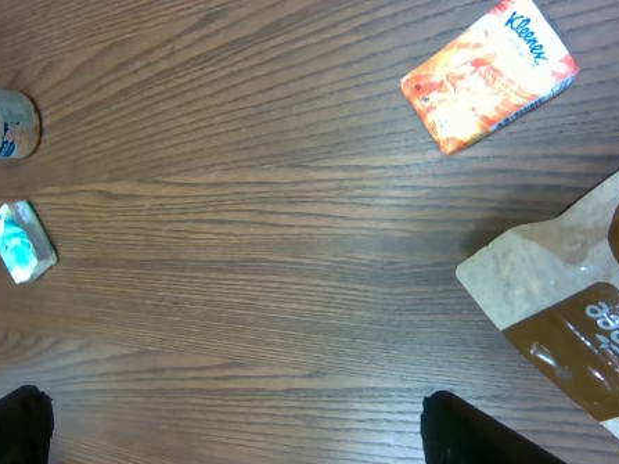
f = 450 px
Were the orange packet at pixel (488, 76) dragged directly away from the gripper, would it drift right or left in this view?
right
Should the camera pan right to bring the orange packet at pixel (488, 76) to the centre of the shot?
yes
